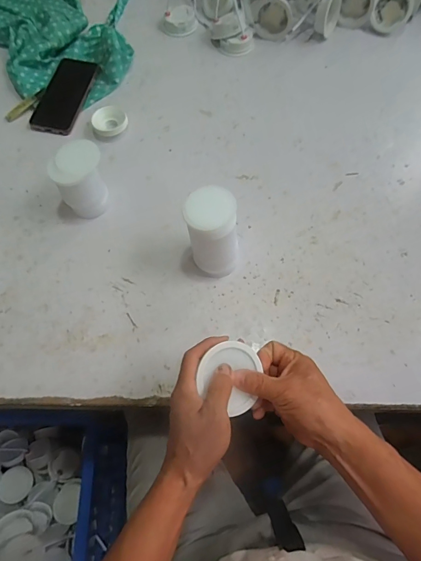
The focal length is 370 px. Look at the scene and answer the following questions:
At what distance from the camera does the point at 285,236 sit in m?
0.539

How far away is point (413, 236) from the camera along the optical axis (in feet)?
1.737

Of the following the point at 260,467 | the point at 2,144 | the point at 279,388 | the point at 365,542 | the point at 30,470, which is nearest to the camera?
the point at 279,388

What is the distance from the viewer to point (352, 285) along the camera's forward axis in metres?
0.503

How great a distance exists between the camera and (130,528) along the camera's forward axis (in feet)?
1.017

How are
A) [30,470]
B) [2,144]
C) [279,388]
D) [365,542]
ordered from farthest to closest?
[30,470] → [2,144] → [365,542] → [279,388]

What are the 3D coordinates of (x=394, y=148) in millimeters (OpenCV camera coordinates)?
(297, -213, 597)

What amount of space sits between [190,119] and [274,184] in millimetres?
195

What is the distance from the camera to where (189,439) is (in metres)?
0.325

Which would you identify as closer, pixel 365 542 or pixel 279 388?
pixel 279 388

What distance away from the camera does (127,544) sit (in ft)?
0.999

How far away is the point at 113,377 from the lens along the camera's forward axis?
18.34 inches

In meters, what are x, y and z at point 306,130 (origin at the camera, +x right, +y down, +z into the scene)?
(0.161, -0.252, 0.620)

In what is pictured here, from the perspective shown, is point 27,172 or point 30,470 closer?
point 27,172

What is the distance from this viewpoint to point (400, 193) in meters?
0.558

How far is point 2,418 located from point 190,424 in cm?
66.9

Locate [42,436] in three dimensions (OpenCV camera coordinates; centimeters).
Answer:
(-40.6, 37.8, 89.5)

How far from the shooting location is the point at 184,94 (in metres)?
0.661

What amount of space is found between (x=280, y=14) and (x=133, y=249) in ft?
1.723

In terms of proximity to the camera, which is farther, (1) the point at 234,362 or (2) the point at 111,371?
(2) the point at 111,371

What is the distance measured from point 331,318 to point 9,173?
21.62 inches

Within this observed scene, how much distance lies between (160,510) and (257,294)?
27.9cm

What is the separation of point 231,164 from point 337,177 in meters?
0.167
